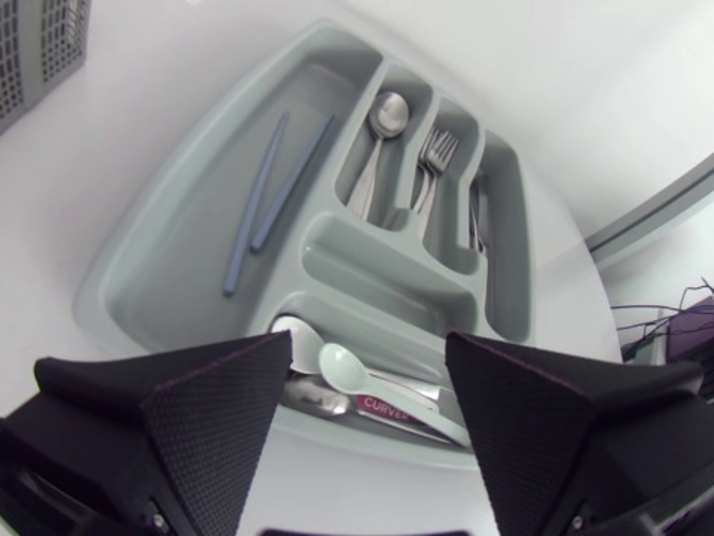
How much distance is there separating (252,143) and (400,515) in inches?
11.27

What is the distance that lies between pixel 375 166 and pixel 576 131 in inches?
22.48

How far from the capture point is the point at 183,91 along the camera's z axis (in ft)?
0.76

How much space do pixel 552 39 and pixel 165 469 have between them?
0.72 meters

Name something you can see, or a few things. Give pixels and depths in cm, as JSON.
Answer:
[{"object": "organizer", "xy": [155, 244], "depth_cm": 16.7}]

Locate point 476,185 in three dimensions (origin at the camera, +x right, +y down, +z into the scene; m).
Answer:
(0.141, -0.097, 0.373)

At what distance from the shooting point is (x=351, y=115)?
0.768 feet

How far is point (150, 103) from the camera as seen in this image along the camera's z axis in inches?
8.33

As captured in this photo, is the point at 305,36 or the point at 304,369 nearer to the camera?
the point at 304,369

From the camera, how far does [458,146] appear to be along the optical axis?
13.78 inches

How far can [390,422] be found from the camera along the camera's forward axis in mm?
196

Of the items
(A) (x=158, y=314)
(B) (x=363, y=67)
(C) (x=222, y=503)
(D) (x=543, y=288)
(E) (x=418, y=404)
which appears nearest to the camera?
(C) (x=222, y=503)

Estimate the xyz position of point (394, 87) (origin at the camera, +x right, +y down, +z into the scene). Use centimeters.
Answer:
(4.0, -19.9, 33.4)

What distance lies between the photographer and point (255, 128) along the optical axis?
25.1 cm

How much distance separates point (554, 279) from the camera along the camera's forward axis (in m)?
0.40

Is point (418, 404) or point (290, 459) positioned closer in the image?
point (290, 459)

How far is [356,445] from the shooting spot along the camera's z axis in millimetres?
153

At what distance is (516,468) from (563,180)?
2.674ft
